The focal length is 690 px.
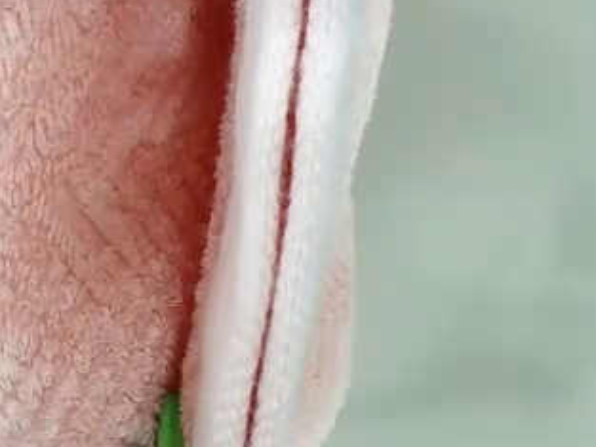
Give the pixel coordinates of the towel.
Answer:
(119, 215)

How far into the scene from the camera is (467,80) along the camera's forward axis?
1.620 feet

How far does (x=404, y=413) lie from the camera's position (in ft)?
1.81

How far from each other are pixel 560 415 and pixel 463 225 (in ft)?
0.58

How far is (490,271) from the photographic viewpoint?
516 mm

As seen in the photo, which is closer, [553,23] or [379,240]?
[553,23]

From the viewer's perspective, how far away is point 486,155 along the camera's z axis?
50.1cm

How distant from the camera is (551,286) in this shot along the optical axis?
50.7cm

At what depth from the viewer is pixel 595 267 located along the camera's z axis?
1.632 ft

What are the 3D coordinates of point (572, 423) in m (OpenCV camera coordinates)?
(0.228, 0.160, 0.522)

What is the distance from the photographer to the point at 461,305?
525 mm

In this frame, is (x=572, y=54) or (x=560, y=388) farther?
(x=560, y=388)

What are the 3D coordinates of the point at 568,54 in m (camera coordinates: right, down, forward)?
(0.201, -0.124, 0.474)

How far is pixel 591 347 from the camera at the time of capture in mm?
508

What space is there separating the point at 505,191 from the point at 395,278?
10.9cm

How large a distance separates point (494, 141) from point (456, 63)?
0.06 meters

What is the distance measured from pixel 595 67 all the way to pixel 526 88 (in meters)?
0.06
